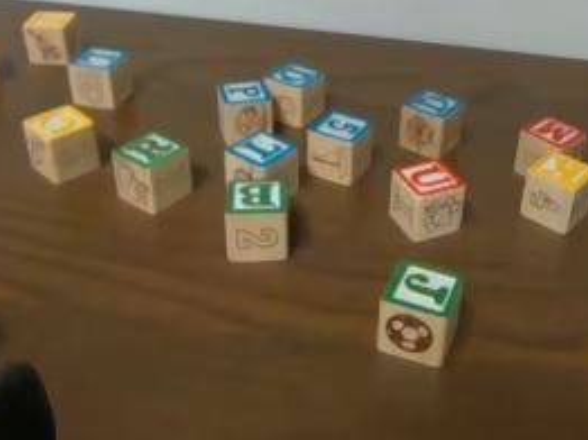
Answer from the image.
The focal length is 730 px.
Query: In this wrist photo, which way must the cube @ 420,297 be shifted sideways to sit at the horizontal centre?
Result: Left.
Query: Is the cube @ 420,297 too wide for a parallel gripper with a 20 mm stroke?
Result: Yep.
